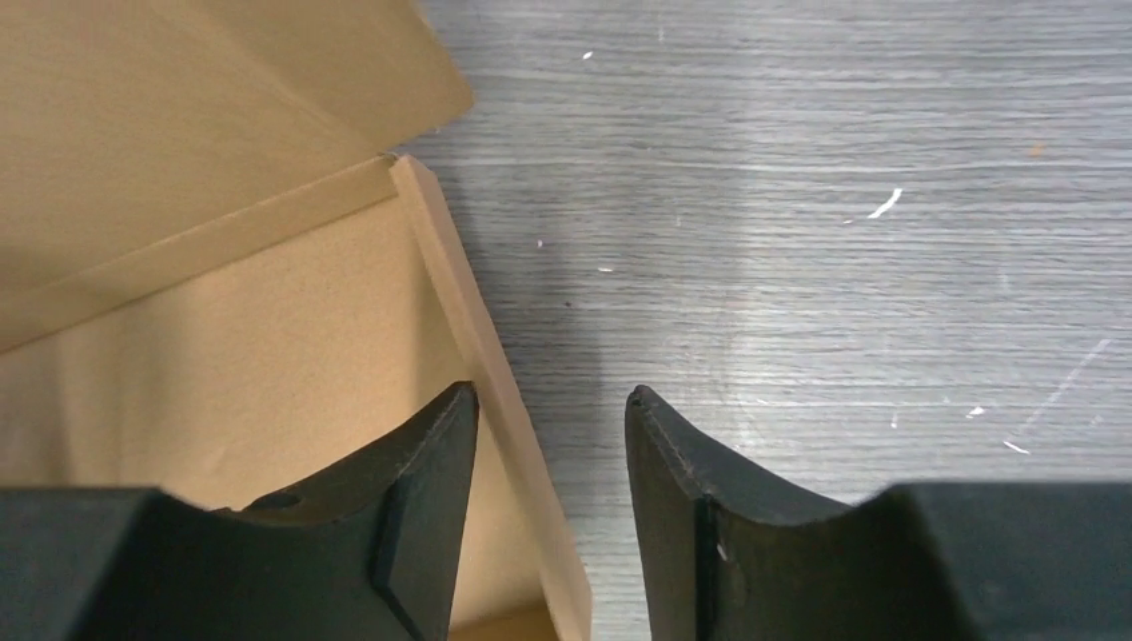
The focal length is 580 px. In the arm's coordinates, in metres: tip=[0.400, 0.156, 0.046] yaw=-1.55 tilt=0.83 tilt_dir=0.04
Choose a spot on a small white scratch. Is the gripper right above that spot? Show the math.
Small white scratch: at (897, 190)
Going straight down, the gripper lands at: (550, 381)
Gap right in the image ≈ 0.106 m
Gap up in the image ≈ 0.059 m
Image right, in the arm's axes = (cos(yaw), sin(yaw)) = (cos(-1.55), sin(-1.55)) = (0.021, -1.000)
Image up, in the arm's axes = (-sin(yaw), cos(yaw)) = (1.000, 0.021)
Move = gap right × image right + gap up × image up = 0.106 × (0.021, -1.000) + 0.059 × (1.000, 0.021) = (0.061, -0.105) m
New position = tip + move = (0.400, 0.156) + (0.061, -0.105) = (0.461, 0.051) m
Length of the move = √(0.061² + (-0.105)²) = 0.121 m
Lined up (within 0.02 m)? 0.121 ≥ 0.02, so no
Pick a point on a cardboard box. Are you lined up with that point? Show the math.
Cardboard box: at (246, 313)
Going straight down, the gripper lands at: (550, 381)
Gap right in the image ≈ -0.097 m
Gap up in the image ≈ 0.021 m
Image right, in the arm's axes = (cos(yaw), sin(yaw)) = (cos(-1.55), sin(-1.55)) = (0.021, -1.000)
Image up, in the arm's axes = (-sin(yaw), cos(yaw)) = (1.000, 0.021)
Move = gap right × image right + gap up × image up = -0.097 × (0.021, -1.000) + 0.021 × (1.000, 0.021) = (0.019, 0.097) m
New position = tip + move = (0.400, 0.156) + (0.019, 0.097) = (0.419, 0.253) m
Length of the move = √(0.019² + 0.097²) = 0.099 m
Lined up (within 0.02 m)? 0.099 ≥ 0.02, so no
